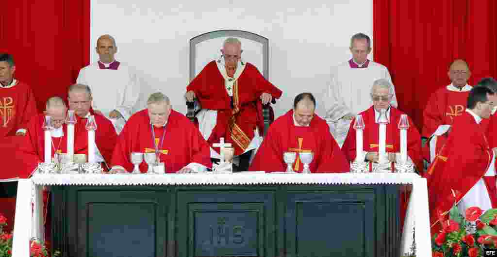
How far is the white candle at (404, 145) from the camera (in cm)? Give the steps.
Edges: (403, 128), (404, 162)
Actual size ≈ 25.1 cm
Size in pixels = √((404 − 403)² + (162 − 128)²) = 34 px
Focal length ≈ 1850 px
Distance = focal length × actual size ÷ size in pixels = 1850 × 25.1 ÷ 34 = 1365.7 cm
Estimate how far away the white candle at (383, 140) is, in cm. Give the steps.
Edges: (382, 123), (383, 162)
Actual size ≈ 30.4 cm
Size in pixels = √((383 − 382)² + (162 − 123)²) = 39 px
Distance = focal length × actual size ÷ size in pixels = 1850 × 30.4 ÷ 39 = 1442.1 cm
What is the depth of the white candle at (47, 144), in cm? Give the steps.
Edges: (47, 130), (47, 163)
Actual size ≈ 24.7 cm
Size in pixels = 163 − 130 = 33 px
Distance = focal length × actual size ÷ size in pixels = 1850 × 24.7 ÷ 33 = 1384.7 cm
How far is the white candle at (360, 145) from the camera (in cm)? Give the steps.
Edges: (360, 128), (360, 162)
Actual size ≈ 26.0 cm
Size in pixels = 162 − 128 = 34 px
Distance = focal length × actual size ÷ size in pixels = 1850 × 26.0 ÷ 34 = 1414.7 cm
